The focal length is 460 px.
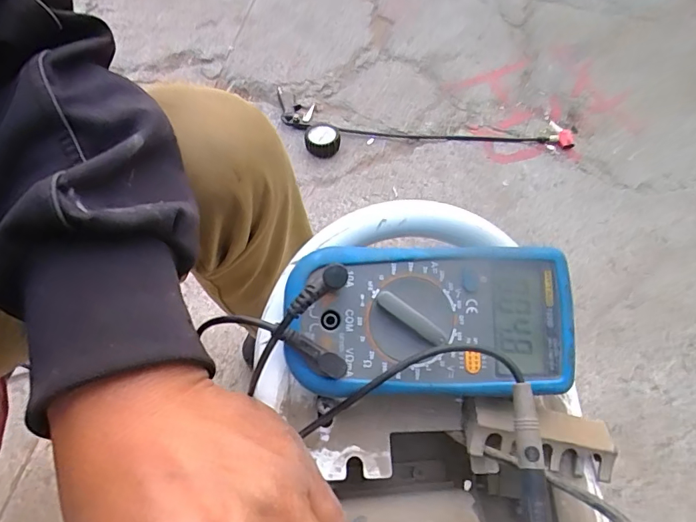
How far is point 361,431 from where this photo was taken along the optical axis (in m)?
0.23

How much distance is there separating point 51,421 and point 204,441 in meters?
0.07

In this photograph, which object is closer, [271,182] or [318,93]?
[271,182]

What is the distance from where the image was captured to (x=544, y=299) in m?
0.22

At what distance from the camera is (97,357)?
18.5cm

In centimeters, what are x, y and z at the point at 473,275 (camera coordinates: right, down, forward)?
(5.9, 0.7, 21.9)

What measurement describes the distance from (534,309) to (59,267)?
0.22m

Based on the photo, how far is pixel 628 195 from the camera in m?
0.94

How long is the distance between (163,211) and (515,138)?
0.95 m

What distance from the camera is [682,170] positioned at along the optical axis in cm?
97.6

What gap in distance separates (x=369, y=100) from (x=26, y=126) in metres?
0.92

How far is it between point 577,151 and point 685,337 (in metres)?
0.44

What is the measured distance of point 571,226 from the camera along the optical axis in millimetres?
912

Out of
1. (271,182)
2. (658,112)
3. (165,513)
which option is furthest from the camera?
(658,112)

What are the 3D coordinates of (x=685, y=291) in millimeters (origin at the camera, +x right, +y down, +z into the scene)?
(600, 55, 827)

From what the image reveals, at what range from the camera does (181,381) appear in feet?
0.66

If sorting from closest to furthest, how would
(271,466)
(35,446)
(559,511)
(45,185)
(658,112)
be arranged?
(271,466), (45,185), (559,511), (35,446), (658,112)

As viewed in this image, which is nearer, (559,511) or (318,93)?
(559,511)

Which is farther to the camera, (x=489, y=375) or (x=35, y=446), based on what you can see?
(x=35, y=446)

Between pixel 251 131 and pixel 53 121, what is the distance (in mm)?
132

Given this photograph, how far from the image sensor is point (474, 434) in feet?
0.71

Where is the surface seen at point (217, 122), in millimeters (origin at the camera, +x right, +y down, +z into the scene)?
(-92, -98, 328)

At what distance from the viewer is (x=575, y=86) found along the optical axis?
1.18 meters
